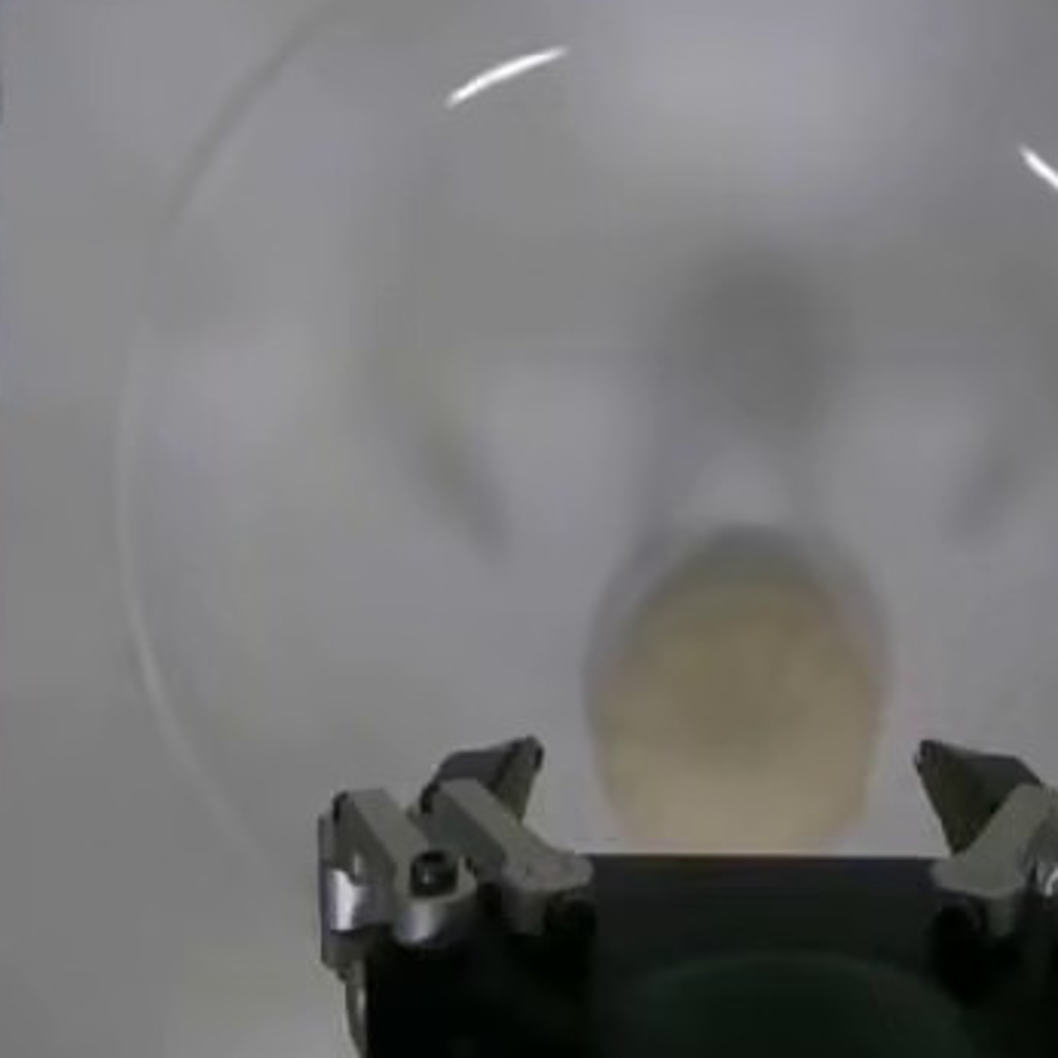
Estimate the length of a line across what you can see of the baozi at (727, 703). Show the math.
Actual span ≈ 8.3 cm
Endpoints: (594, 703), (879, 703)
Apparent span = 879 − 594 = 285 px
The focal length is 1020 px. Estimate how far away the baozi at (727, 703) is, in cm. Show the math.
Depth = focal length × actual span / apparent span = 1020 × 8.3 / 285 = 29.7 cm
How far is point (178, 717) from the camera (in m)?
0.266
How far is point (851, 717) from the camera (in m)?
0.297
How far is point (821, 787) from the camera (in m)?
0.295
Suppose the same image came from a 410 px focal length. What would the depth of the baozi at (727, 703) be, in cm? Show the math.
Depth = focal length × actual span / apparent span = 410 × 8.3 / 285 = 11.9 cm
